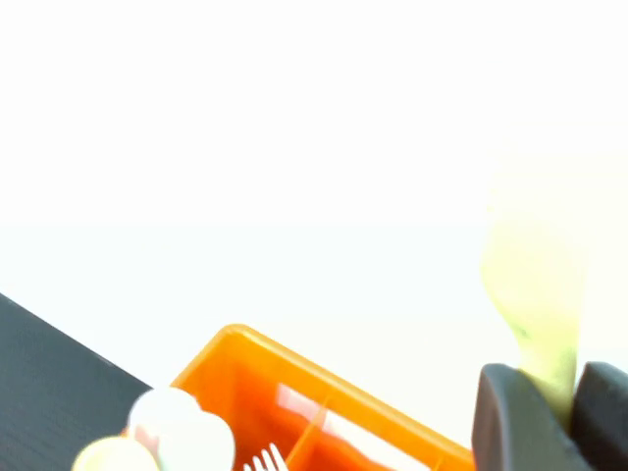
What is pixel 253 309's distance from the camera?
42.8 cm

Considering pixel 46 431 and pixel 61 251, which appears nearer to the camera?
pixel 46 431

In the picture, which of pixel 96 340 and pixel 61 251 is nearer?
pixel 96 340

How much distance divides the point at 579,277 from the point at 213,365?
0.889ft

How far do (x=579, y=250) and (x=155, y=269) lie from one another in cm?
37.8

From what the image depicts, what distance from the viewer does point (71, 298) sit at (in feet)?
1.513

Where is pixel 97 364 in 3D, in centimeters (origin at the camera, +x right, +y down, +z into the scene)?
(-15.1, 8.2, 42.4)

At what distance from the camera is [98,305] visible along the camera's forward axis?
459 mm

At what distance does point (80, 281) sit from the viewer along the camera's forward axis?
0.472 metres

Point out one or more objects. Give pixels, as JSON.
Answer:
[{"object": "yellow knife", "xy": [535, 285]}]

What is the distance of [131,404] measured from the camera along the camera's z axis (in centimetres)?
40.5

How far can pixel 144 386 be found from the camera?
416mm

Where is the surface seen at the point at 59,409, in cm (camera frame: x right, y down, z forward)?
(-16.6, 10.6, 39.6)

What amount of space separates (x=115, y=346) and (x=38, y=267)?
3.97 inches

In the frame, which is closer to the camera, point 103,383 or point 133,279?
point 103,383

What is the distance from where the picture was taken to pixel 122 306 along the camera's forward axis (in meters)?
0.460

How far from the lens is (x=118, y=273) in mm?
475

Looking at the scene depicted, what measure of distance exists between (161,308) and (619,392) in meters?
0.392
